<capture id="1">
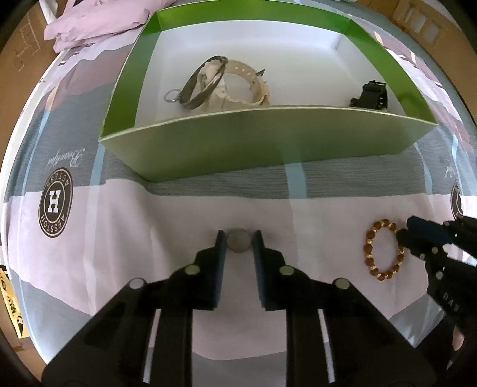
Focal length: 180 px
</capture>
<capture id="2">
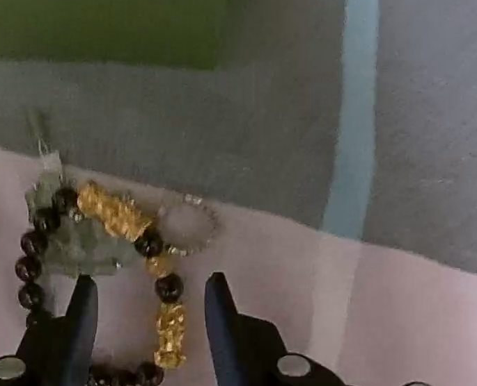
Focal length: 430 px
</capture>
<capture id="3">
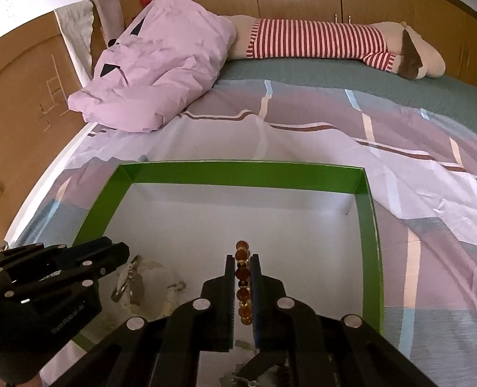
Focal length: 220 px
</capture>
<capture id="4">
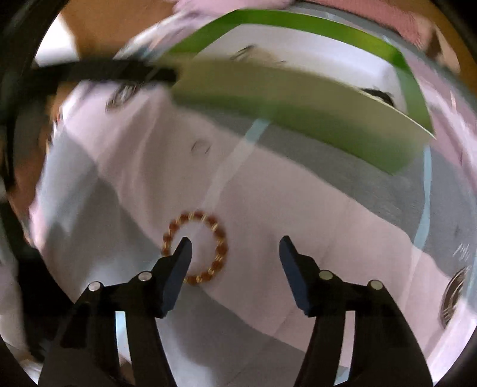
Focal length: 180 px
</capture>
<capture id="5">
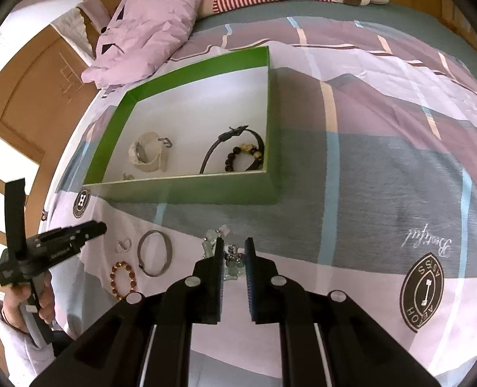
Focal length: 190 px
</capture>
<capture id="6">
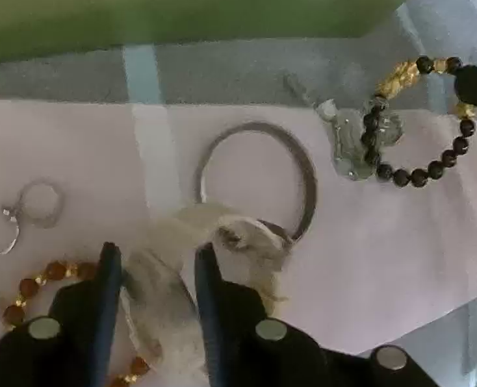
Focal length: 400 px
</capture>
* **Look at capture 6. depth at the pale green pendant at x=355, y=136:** 21.6 cm
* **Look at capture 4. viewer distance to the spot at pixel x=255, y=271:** 13.0 cm
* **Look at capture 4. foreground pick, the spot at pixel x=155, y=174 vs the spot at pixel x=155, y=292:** the spot at pixel x=155, y=292
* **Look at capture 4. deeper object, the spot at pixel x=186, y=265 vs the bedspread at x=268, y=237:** the bedspread at x=268, y=237
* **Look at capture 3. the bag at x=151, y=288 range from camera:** 20.2 cm
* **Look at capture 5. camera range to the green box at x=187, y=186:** 17.7 cm
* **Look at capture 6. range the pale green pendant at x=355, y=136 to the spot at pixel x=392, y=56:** 7.8 cm
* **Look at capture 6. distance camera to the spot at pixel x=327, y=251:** 19.4 cm
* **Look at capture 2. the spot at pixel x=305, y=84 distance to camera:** 16.4 cm
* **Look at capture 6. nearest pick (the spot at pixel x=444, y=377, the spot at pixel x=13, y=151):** the spot at pixel x=13, y=151
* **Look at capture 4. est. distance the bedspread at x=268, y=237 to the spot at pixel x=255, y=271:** 2.8 cm
